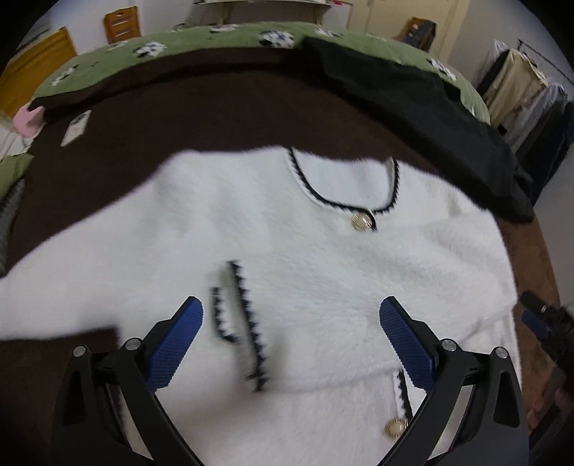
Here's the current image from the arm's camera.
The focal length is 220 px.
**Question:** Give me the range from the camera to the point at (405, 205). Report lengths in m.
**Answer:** 0.256

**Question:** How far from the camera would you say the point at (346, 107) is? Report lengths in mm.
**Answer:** 385

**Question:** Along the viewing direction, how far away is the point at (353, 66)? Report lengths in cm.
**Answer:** 39.1

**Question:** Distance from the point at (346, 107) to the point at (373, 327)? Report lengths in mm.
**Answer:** 409

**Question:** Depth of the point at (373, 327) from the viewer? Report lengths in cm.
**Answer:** 17.5

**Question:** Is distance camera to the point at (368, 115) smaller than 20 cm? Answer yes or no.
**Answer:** No

